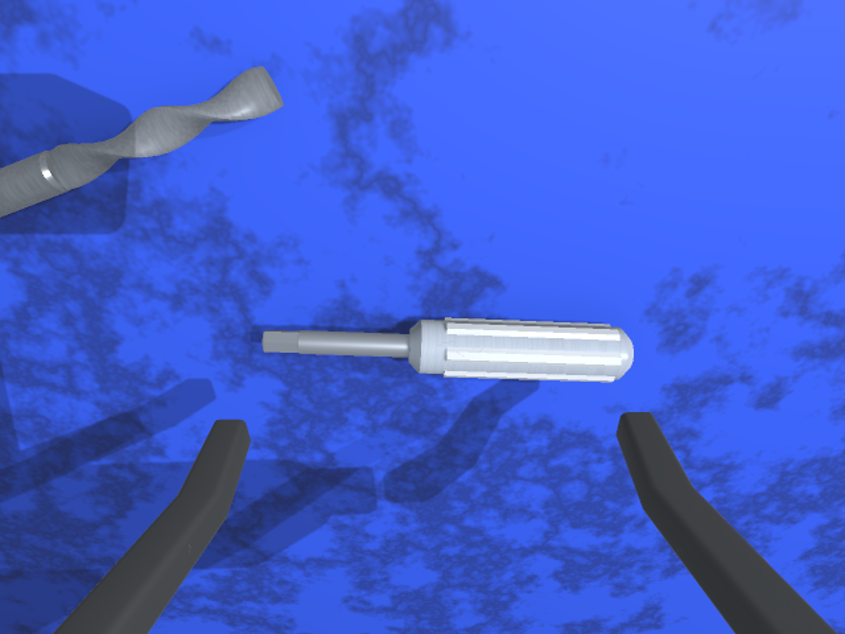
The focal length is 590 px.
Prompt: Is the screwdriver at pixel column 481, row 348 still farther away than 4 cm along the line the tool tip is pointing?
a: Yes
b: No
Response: b

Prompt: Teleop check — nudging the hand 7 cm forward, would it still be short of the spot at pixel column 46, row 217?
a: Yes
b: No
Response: b

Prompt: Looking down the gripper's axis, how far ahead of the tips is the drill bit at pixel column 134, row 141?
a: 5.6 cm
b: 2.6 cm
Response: b

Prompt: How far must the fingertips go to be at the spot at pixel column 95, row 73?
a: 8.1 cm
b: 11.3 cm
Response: b

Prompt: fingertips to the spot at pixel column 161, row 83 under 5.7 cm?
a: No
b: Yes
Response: a

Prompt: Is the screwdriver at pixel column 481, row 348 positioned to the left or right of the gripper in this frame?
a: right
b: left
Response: a

